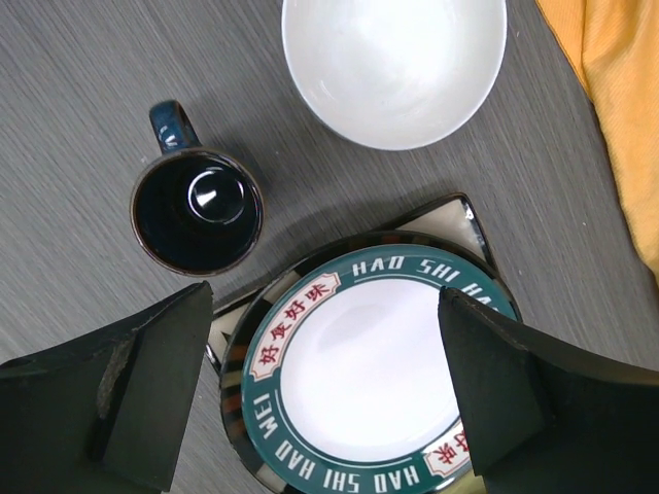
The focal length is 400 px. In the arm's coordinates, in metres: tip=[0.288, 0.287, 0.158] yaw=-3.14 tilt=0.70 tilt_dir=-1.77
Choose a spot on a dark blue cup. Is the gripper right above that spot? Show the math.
Dark blue cup: pixel (196, 211)
Where the gripper would land: (294, 233)
Offset right in the image ≈ -0.062 m
Offset up in the image ≈ 0.019 m
Image right, in the arm's axes = (cos(yaw), sin(yaw)) = (cos(-3.14), sin(-3.14)) = (-1.000, -0.002)
Image up, in the arm's axes = (-sin(yaw), cos(yaw)) = (0.002, -1.000)
Move = offset right · image right + offset up · image up = -0.062 · (-1.000, -0.002) + 0.019 · (0.002, -1.000) = (0.062, -0.019) m
Target = tip + move = (0.288, 0.287) + (0.062, -0.019) = (0.350, 0.268) m
Distance to move = √(0.062² + (-0.019)²) = 0.065 m
Lined up (within 0.02 m)? 0.065 ≥ 0.02, so no
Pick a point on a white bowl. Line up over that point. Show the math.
White bowl: pixel (394, 65)
Where the gripper would land: (294, 233)
Offset right in the image ≈ 0.063 m
Offset up in the image ≈ 0.111 m
Image right, in the arm's axes = (cos(yaw), sin(yaw)) = (cos(-3.14), sin(-3.14)) = (-1.000, -0.002)
Image up, in the arm's axes = (-sin(yaw), cos(yaw)) = (0.002, -1.000)
Move = offset right · image right + offset up · image up = 0.063 · (-1.000, -0.002) + 0.111 · (0.002, -1.000) = (-0.063, -0.111) m
Target = tip + move = (0.288, 0.287) + (-0.063, -0.111) = (0.225, 0.176) m
Distance to move = √((-0.063)² + (-0.111)²) = 0.128 m
Lined up before moving (within 0.02 m)? 0.128 ≥ 0.02, so no
